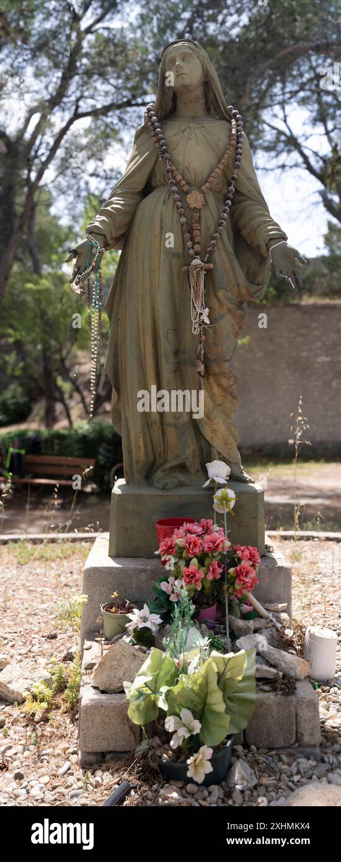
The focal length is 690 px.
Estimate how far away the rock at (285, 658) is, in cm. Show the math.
Opposite edges: (256, 646), (309, 675)
Actual size ≈ 22.2 cm
Size in the image = √((309 − 256)² + (675 − 646)²) = 60 px
Distance from the camera = focal length × actual size / size in the image = 690 × 22.2 / 60 = 255.3 cm
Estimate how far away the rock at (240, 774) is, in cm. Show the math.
Opposite edges: (241, 758), (241, 790)
Actual size ≈ 10.4 cm
Size in the image = 790 − 758 = 32 px
Distance from the camera = focal length × actual size / size in the image = 690 × 10.4 / 32 = 224.2 cm
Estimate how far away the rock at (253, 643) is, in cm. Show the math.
Opposite edges: (235, 643), (267, 641)
Actual size ≈ 12.0 cm
Size in the image = √((267 − 235)² + (643 − 641)²) = 32 px
Distance from the camera = focal length × actual size / size in the image = 690 × 12.0 / 32 = 258.8 cm
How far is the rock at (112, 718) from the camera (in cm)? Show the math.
Opposite edges: (89, 684), (89, 753)
Actual size ≈ 24.2 cm
Size in the image = 753 − 684 = 69 px
Distance from the camera = focal length × actual size / size in the image = 690 × 24.2 / 69 = 242.0 cm
